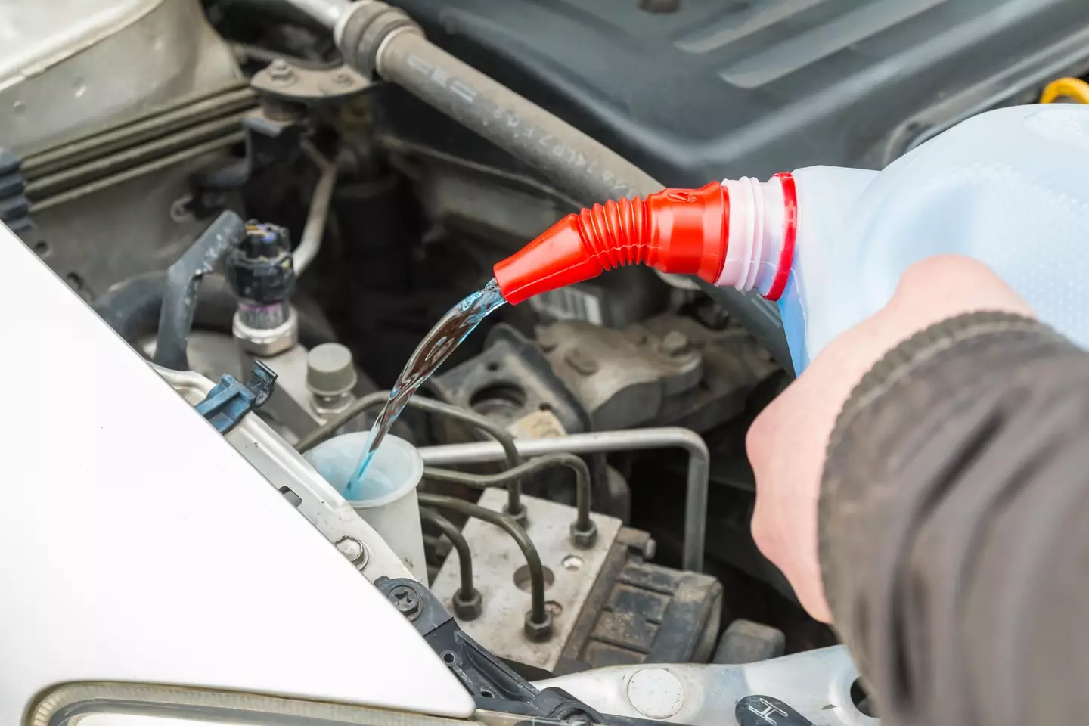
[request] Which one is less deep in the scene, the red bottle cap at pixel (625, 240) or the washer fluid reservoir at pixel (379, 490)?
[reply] the red bottle cap
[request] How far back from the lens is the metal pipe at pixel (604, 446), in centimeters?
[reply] 81.4 centimeters
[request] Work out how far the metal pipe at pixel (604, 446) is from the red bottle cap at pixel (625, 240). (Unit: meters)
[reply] 0.237 meters
